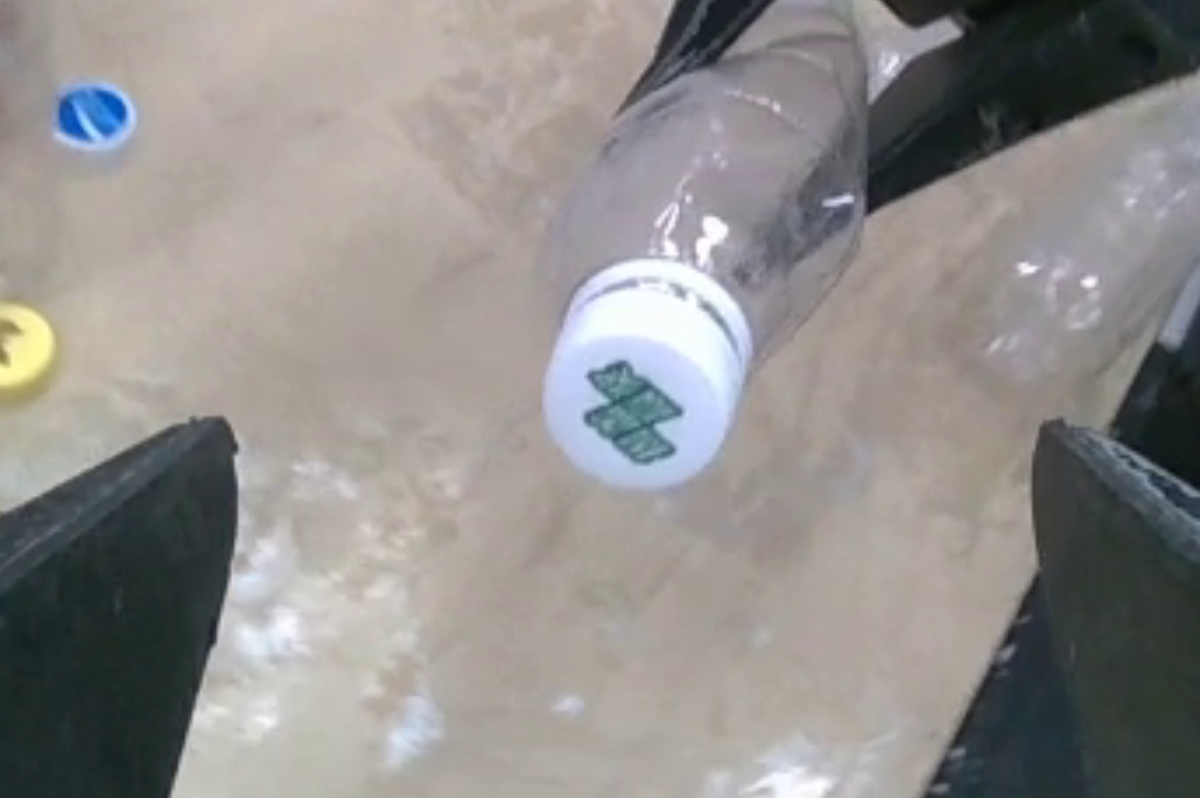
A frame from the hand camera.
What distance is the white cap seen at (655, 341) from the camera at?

Around 20 cm.

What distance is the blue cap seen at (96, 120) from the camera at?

Around 46 cm.

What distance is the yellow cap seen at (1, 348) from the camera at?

Around 41 cm.

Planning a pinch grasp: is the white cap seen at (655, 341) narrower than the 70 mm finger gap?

Yep.

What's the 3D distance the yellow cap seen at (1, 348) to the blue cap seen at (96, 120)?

Around 9 cm.

